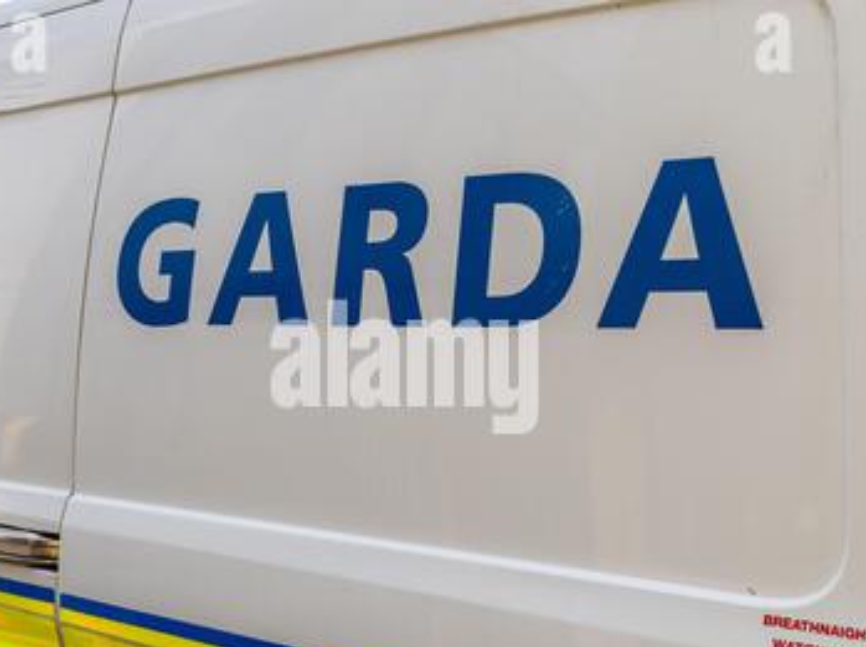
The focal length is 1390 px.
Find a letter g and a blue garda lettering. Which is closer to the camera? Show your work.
Letter g: pixel (167, 268), depth ≈ 244.0 cm
Blue garda lettering: pixel (470, 259), depth ≈ 210.8 cm
Comparison: 210.8 < 244.0
Answer: blue garda lettering
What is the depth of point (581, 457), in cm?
200.9
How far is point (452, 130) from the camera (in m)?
2.159
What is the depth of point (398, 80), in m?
2.222
